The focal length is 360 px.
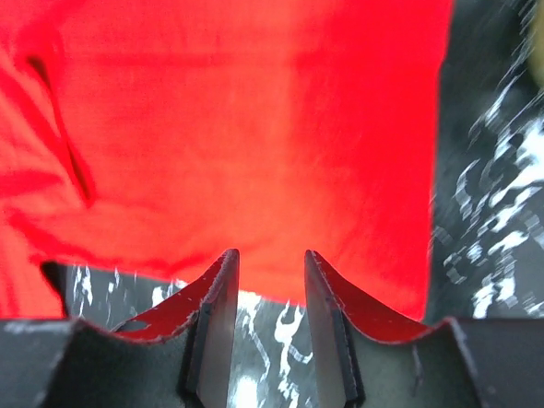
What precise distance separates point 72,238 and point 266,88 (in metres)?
0.256

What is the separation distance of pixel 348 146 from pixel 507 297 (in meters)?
0.169

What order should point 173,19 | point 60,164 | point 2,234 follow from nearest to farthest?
point 173,19, point 60,164, point 2,234

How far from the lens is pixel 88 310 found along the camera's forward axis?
39.2 centimetres

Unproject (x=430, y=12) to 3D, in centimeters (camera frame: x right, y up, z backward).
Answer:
(10.9, 13.2, -24.7)

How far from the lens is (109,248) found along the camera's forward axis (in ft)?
1.196

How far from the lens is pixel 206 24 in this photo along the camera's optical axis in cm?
28.8

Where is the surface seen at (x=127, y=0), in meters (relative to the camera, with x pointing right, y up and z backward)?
(-0.121, 0.171, -0.303)

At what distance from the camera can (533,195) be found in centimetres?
25.4

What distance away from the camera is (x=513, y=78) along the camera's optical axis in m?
0.243

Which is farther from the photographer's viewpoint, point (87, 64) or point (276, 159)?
point (87, 64)

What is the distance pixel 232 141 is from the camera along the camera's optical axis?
0.304 meters

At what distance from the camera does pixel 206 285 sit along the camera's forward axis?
103 mm

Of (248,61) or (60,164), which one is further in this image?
(60,164)

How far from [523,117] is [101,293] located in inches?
16.10

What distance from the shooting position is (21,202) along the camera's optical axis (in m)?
0.371

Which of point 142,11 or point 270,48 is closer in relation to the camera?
point 270,48

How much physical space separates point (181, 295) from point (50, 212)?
34.3 cm

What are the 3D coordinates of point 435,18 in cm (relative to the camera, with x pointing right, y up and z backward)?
(11.2, 12.7, -24.7)

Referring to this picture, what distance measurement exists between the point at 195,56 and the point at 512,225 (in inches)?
10.90

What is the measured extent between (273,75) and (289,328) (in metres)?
0.220

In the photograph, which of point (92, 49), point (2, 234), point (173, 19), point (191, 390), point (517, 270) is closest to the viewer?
point (191, 390)

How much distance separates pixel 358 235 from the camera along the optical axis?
0.293 m
